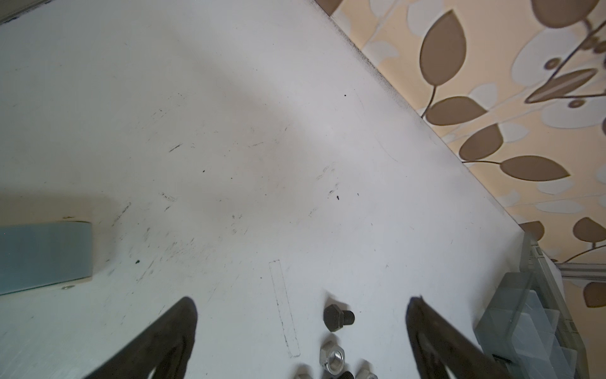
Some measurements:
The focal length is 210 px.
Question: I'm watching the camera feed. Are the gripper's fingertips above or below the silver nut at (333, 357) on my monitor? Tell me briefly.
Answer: In the photo, the gripper's fingertips are above the silver nut at (333, 357).

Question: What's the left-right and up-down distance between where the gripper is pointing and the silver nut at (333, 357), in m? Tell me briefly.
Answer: Adjust 0.033 metres right and 0.157 metres down.

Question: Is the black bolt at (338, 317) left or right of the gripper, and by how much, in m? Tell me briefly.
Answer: Best guess: 0.039 metres right.

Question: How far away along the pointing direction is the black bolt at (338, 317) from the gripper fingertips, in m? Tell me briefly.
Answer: 0.080 metres forward.

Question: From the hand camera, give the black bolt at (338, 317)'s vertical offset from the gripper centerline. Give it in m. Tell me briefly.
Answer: 0.125 metres down relative to the gripper axis.

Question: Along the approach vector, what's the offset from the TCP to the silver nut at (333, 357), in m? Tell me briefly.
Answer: It's 0.060 metres.

